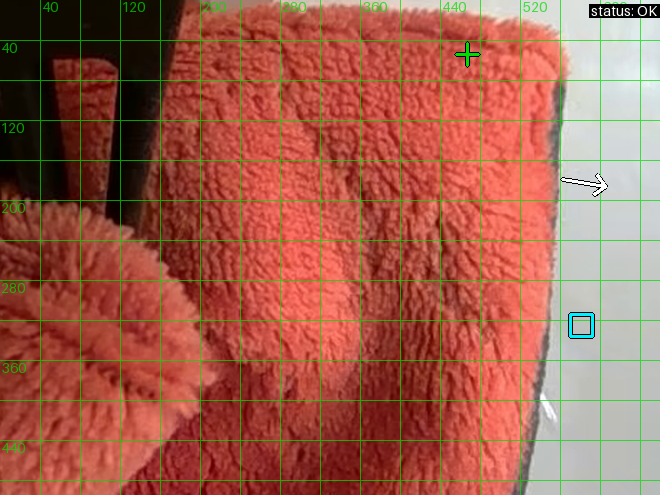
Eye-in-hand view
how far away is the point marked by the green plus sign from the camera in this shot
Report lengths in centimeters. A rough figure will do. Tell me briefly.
Somewhere near 14 cm.

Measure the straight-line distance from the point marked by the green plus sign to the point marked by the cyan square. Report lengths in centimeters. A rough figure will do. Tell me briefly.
Roughly 5 cm.

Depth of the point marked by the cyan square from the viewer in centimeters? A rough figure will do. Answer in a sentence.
Its depth is about 16 cm.

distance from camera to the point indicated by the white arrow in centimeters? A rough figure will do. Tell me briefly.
Looks like 17 cm.

